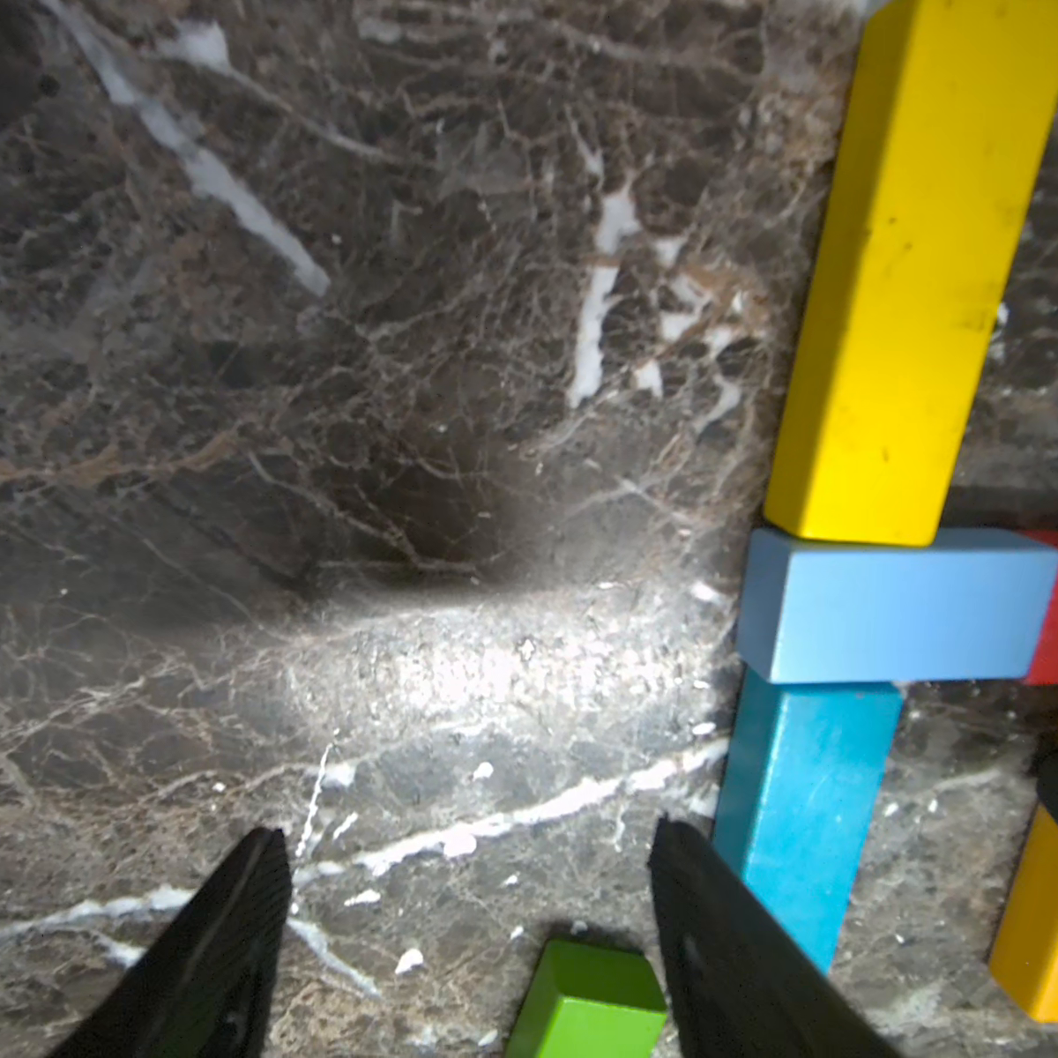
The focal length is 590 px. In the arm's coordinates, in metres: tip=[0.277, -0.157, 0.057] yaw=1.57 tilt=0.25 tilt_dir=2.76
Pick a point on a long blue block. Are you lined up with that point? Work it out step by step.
Long blue block: at (802, 826)
Spot straight below the gripper: (443, 699)
Offset right in the picture ≈ 0.082 m
Offset up in the picture ≈ -0.027 m
Picture right, in the arm's axes = (cos(yaw), sin(yaw)) = (cos(1.57), sin(1.57)) = (0.001, 1.000)
Picture up, in the arm's axes = (-sin(yaw), cos(yaw)) = (-1.000, 0.001)
Move = offset right × picture right + offset up × picture up = 0.082 × (0.001, 1.000) + (-0.027) × (-1.000, 0.001) = (0.027, 0.082) m
Goal = tip + move = (0.277, -0.157) + (0.027, 0.082) = (0.304, -0.075) m
Length of the move = √(0.027² + 0.082²) = 0.086 m
Lined up (within 0.02 m)? 0.086 ≥ 0.02, so no
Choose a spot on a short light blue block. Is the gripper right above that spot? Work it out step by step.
Short light blue block: at (893, 608)
Spot straight below the gripper: (443, 699)
Offset right in the picture ≈ 0.093 m
Offset up in the picture ≈ 0.023 m
Picture right, in the arm's axes = (cos(yaw), sin(yaw)) = (cos(1.57), sin(1.57)) = (0.001, 1.000)
Picture up, in the arm's axes = (-sin(yaw), cos(yaw)) = (-1.000, 0.001)
Move = offset right × picture right + offset up × picture up = 0.093 × (0.001, 1.000) + 0.023 × (-1.000, 0.001) = (-0.023, 0.093) m
Goal = tip + move = (0.277, -0.157) + (-0.023, 0.093) = (0.254, -0.064) m
Length of the move = √((-0.023)² + 0.093²) = 0.096 m
Lined up (within 0.02 m)? 0.096 ≥ 0.02, so no
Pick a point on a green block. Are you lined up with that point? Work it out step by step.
Green block: at (590, 1002)
Spot straight below the gripper: (443, 699)
Offset right in the picture ≈ 0.035 m
Offset up in the picture ≈ -0.073 m
Picture right, in the arm's axes = (cos(yaw), sin(yaw)) = (cos(1.57), sin(1.57)) = (0.001, 1.000)
Picture up, in the arm's axes = (-sin(yaw), cos(yaw)) = (-1.000, 0.001)
Move = offset right × picture right + offset up × picture up = 0.035 × (0.001, 1.000) + (-0.073) × (-1.000, 0.001) = (0.073, 0.035) m
Goal = tip + move = (0.277, -0.157) + (0.073, 0.035) = (0.350, -0.122) m
Length of the move = √(0.073² + 0.035²) = 0.081 m
Lined up (within 0.02 m)? 0.081 ≥ 0.02, so no
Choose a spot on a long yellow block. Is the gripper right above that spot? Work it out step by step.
Long yellow block: at (909, 276)
Spot straight below the gripper: (443, 699)
Offset right in the picture ≈ 0.085 m
Offset up in the picture ≈ 0.084 m
Picture right, in the arm's axes = (cos(yaw), sin(yaw)) = (cos(1.57), sin(1.57)) = (0.001, 1.000)
Picture up, in the arm's axes = (-sin(yaw), cos(yaw)) = (-1.000, 0.001)
Move = offset right × picture right + offset up × picture up = 0.085 × (0.001, 1.000) + 0.084 × (-1.000, 0.001) = (-0.084, 0.085) m
Goal = tip + move = (0.277, -0.157) + (-0.084, 0.085) = (0.193, -0.072) m
Length of the move = √((-0.084)² + 0.085²) = 0.120 m
Lined up (within 0.02 m)? 0.120 ≥ 0.02, so no
